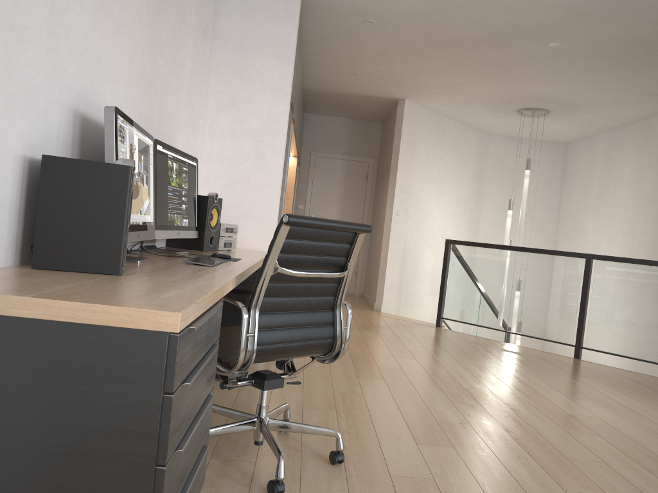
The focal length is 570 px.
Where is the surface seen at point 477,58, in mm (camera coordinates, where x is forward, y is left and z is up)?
(5302, -1384, 1755)

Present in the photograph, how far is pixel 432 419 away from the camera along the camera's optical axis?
3064 millimetres

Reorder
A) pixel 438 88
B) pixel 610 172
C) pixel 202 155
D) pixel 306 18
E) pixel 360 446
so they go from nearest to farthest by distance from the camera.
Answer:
pixel 360 446
pixel 202 155
pixel 306 18
pixel 438 88
pixel 610 172

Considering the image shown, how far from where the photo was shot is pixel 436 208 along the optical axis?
7913mm

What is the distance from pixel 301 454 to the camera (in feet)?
7.88

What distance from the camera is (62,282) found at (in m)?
1.41

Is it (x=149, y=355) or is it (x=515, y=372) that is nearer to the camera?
(x=149, y=355)

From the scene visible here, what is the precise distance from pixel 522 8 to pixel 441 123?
12.1 feet

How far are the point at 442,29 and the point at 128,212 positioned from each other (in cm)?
375

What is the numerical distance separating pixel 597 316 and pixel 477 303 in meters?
1.23

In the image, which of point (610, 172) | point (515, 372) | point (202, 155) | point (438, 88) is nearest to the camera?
point (202, 155)

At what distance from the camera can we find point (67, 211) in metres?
1.63

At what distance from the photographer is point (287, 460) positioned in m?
2.32

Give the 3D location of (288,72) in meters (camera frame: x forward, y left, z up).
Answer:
(4.13, 0.30, 1.26)

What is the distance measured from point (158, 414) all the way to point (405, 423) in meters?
2.02

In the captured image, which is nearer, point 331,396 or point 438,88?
point 331,396

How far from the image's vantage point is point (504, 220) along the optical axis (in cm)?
886

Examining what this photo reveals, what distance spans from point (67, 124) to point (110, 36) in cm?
50

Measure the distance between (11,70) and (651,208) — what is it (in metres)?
6.72

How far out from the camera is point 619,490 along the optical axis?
2.39m

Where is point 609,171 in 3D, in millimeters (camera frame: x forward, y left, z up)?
(7503, -3693, 994)

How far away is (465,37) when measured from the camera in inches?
189

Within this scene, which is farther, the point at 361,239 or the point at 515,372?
the point at 515,372
